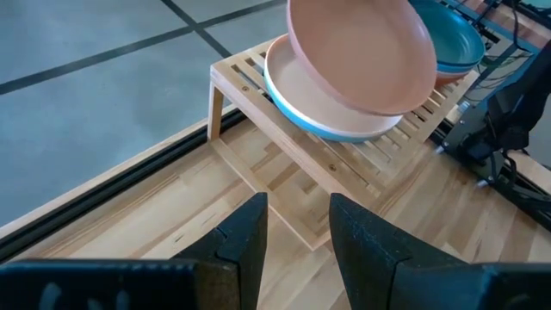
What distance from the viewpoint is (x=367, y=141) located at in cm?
33.8

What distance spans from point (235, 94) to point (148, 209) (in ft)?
0.690

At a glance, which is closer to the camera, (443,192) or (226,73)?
(226,73)

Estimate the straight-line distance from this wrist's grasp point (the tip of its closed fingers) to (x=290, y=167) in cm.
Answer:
38.9

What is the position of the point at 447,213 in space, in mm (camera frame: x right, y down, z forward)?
(323, 106, 526)

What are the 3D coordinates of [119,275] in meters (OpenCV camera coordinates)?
(-0.020, 0.015, 0.035)

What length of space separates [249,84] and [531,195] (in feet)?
2.019

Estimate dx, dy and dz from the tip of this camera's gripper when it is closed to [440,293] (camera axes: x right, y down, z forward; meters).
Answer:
(0.018, 0.004, -0.062)

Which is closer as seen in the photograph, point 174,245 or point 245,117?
point 174,245

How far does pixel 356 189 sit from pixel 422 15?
37.0 cm

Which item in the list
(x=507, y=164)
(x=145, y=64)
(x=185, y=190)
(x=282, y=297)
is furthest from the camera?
(x=145, y=64)

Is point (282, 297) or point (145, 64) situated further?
point (145, 64)

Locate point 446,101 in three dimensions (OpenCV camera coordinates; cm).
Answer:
(26.2, -8.7, 42.9)

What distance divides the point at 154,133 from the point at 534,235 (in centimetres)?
147.8

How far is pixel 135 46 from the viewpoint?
1757 mm

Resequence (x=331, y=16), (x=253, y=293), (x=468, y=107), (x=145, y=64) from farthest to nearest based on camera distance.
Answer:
(x=145, y=64) → (x=468, y=107) → (x=331, y=16) → (x=253, y=293)

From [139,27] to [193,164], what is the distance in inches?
72.56

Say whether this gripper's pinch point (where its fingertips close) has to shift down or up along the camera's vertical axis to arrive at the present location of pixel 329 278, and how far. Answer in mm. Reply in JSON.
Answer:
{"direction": "down", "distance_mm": 158}

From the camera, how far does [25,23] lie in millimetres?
1645

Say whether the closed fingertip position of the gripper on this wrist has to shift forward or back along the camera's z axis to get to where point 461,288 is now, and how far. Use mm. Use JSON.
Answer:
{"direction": "back", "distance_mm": 67}

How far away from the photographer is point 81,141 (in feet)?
4.339

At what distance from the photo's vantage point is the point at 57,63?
5.046ft

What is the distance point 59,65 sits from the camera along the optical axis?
60.44 inches

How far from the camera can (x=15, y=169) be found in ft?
3.887

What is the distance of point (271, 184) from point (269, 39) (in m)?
1.919

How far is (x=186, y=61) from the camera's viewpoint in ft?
5.860

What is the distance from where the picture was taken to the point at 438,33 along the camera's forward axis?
45.8 centimetres
